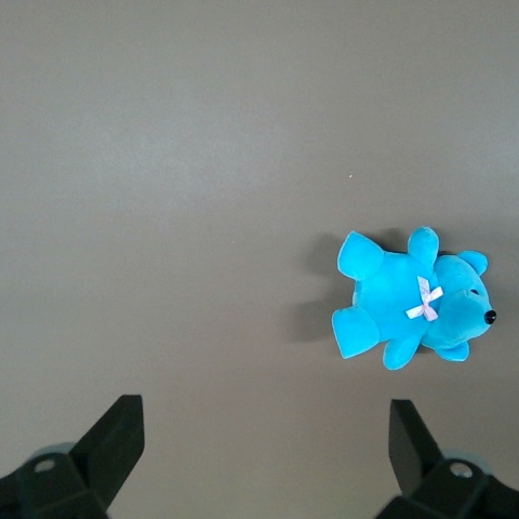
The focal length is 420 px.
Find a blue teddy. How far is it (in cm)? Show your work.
Pixel: (415, 297)
Edges: (352, 302), (487, 292)
Span in pixels = √((487 - 352)² + (302 - 292)²) = 135 px
Actual span ≈ 16.3 cm
Depth = focal length × actual span / span in pixels = 420 × 16.3 / 135 = 50.7 cm
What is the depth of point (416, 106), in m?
0.50
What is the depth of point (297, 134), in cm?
51.7
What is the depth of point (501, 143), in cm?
50.5
